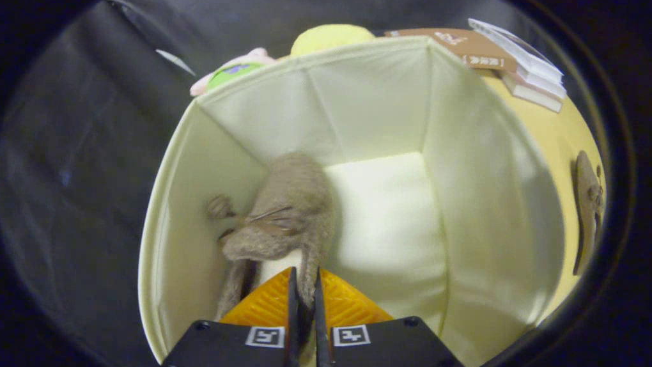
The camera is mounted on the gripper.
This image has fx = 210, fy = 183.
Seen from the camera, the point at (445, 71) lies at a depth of 4 inches.
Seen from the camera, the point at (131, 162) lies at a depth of 14 inches.
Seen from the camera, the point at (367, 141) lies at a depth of 9 inches.
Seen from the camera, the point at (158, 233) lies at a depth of 4 inches.
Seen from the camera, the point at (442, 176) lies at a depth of 7 inches.
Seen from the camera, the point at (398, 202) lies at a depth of 9 inches.
